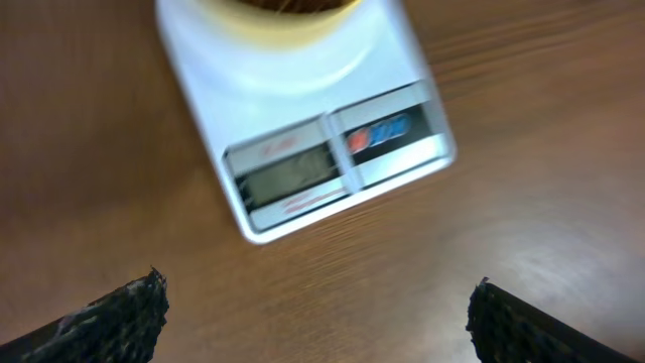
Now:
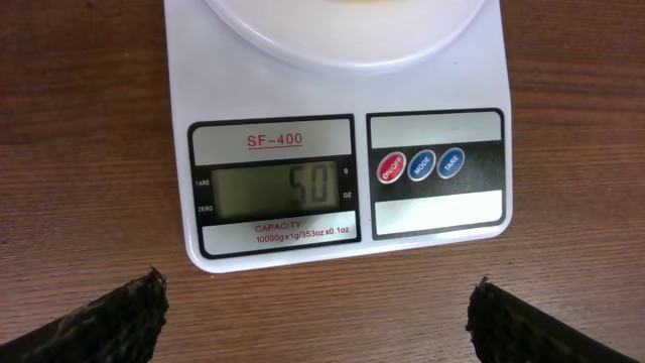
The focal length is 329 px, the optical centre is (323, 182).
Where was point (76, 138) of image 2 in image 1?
[150, 184]
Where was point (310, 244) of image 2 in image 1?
[321, 205]
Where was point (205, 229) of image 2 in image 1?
[252, 213]
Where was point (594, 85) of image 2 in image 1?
[485, 45]
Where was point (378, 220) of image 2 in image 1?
[360, 177]
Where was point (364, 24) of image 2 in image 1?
[312, 58]
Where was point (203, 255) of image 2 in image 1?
[254, 232]
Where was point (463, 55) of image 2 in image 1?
[382, 56]
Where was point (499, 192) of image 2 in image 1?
[440, 134]
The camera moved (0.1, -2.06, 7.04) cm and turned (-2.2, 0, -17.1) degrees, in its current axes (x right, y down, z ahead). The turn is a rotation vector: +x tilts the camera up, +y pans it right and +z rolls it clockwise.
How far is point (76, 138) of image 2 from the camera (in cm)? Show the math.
In image 1: (150, 184)
Lens distortion: small
With the camera's turn undone = (150, 184) rotated by (2.2, 0, 17.1) degrees = (158, 120)
Shift in x = 158 − 76 = 82 px
Pixels from centre = 158 − 323 = -165 px
Depth = (focal length × move right − pixels from centre × move ahead) ÷ shift = (329 × 0.1 − (-165) × 7.04) ÷ 82 = (32.9 − (-1161.6)) ÷ 82 = 1194.5 ÷ 82 = 14.6 cm
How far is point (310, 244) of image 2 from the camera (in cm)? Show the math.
In image 1: (321, 205)
Lens distortion: small
With the camera's turn undone = (321, 205) rotated by (2.2, 0, 17.1) degrees = (316, 191)
Shift in y = 191 − 244 = -53 px
Pixels from centre = 191 − 182 = 9 px
Depth = (focal length × move down − pixels from centre × move ahead) ÷ shift = (329 × (-2.06) − 9 × 7.04) ÷ (-53) = (-677.74 − 63.36) ÷ (-53) = -741.1 ÷ (-53) = 14.0 cm
